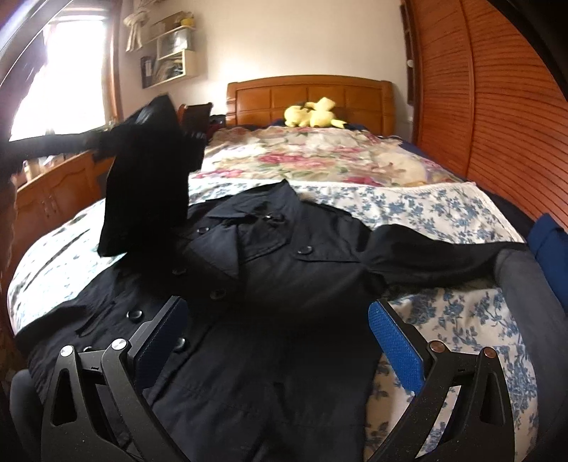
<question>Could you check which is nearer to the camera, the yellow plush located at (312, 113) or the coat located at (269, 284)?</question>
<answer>The coat.</answer>
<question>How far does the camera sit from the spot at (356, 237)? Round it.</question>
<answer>35cm.</answer>
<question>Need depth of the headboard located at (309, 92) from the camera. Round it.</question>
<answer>152cm.</answer>
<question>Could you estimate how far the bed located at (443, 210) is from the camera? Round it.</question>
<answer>42cm.</answer>
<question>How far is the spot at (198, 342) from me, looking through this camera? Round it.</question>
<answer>21cm.</answer>
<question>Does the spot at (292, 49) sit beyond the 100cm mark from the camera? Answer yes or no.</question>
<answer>Yes.</answer>
